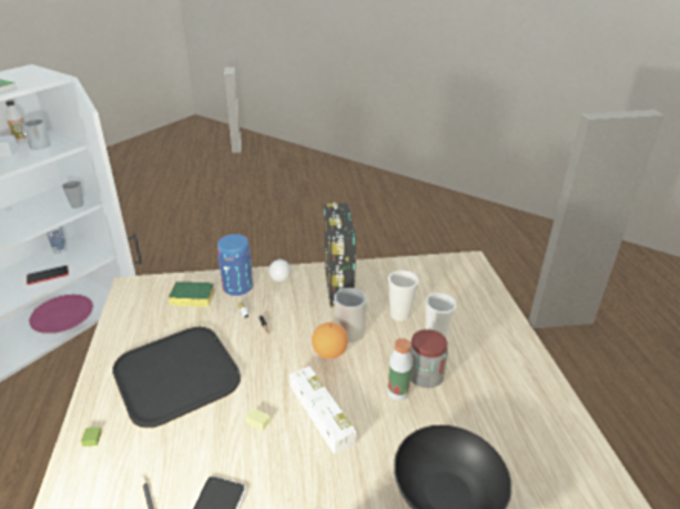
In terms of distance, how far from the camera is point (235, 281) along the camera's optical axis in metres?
1.330

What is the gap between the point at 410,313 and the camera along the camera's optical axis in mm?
1303

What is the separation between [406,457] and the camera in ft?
3.137

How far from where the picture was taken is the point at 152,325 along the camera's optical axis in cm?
126.6

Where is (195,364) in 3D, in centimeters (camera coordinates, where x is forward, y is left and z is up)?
(116.5, 31.2, -23.8)

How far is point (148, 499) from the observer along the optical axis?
0.904 meters

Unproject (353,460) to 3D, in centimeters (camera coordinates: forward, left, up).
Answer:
(98.6, -2.4, -36.9)

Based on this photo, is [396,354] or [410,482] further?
[396,354]

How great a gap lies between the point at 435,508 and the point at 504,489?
0.115 metres

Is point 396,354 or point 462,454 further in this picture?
point 396,354

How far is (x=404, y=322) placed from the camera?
1.293 metres

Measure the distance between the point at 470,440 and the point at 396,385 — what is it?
170 mm

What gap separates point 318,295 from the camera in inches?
54.03

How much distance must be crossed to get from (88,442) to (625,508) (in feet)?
3.053

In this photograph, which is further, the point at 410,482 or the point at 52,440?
the point at 52,440

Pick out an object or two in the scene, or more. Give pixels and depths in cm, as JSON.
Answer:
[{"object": "bottle", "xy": [399, 370], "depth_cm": 105.4}, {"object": "box", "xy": [323, 410], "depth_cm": 103.1}]

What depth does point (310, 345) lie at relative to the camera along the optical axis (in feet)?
4.012

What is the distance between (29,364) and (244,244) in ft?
4.462
